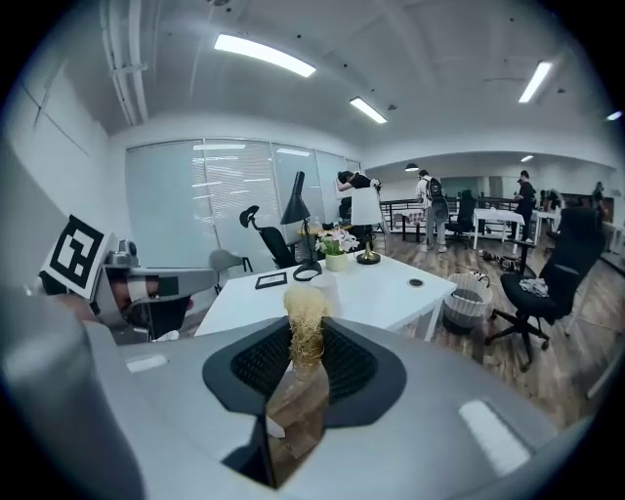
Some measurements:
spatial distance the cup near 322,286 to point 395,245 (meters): 3.24
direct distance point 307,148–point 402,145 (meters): 2.57
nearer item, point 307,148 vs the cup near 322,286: cup near 322,286
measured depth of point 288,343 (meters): 0.10
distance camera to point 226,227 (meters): 1.95
